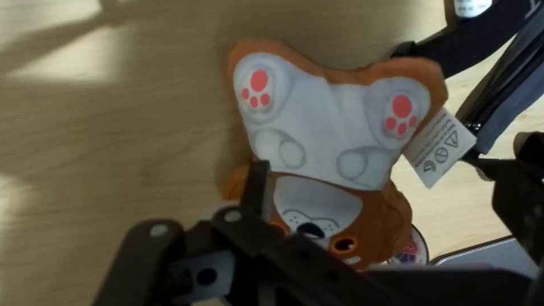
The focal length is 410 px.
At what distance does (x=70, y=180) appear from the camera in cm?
22.9

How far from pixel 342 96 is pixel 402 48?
72 mm

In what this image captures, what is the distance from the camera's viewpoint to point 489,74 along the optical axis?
26.0 centimetres

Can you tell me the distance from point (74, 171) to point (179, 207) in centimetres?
6.0

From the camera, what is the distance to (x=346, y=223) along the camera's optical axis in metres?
0.200

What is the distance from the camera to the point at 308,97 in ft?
0.607

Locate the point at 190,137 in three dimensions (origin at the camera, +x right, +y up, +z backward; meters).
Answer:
(-0.045, 0.009, -0.233)

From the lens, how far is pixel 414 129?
0.187 meters

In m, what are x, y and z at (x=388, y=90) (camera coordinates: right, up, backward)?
(0.052, 0.028, -0.179)

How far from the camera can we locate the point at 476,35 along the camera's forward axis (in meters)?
0.221

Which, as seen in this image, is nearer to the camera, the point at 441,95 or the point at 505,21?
the point at 441,95

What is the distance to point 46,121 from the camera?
0.211 metres

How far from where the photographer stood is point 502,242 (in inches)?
13.49

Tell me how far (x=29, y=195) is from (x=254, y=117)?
0.128 m

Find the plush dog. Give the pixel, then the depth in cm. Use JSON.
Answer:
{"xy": [327, 148], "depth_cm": 18.3}

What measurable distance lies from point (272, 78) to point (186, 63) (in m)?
0.051

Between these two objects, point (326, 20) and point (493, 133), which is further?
point (493, 133)

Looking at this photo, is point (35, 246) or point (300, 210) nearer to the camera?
point (300, 210)
